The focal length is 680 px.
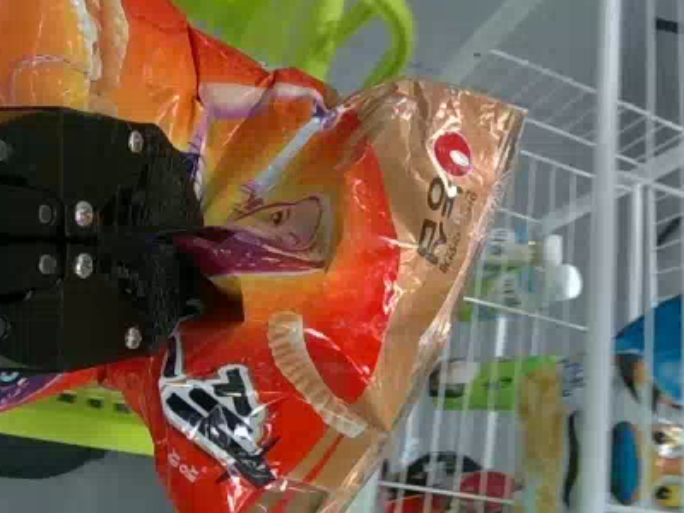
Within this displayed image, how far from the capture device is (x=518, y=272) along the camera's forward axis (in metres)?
0.80

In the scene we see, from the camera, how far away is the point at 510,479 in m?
0.56

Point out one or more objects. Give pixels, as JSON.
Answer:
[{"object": "orange bag", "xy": [370, 289]}]

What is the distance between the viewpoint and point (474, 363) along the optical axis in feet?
2.58

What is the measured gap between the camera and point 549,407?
1.770 ft

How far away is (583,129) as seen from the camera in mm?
1631

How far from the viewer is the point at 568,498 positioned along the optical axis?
1.604ft

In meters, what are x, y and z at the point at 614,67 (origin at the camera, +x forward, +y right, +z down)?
(0.344, 0.146, -0.102)

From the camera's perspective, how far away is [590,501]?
0.28 meters

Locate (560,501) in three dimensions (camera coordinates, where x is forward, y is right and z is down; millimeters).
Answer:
(498, 165, 186)

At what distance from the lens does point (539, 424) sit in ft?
1.79
